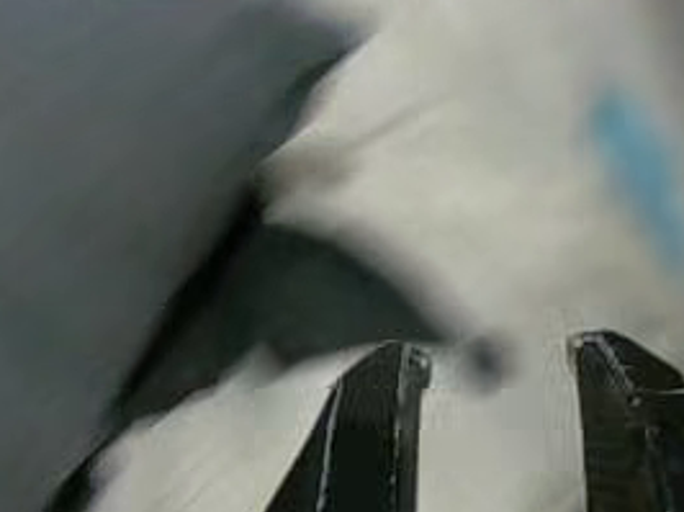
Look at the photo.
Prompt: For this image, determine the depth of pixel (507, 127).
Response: 446 mm.

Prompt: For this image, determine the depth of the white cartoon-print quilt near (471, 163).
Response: 425 mm.

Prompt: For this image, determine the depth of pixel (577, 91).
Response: 486 mm.

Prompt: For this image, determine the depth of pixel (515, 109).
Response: 455 mm.

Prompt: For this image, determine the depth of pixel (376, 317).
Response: 362 mm.

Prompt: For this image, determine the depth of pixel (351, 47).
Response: 379 mm.

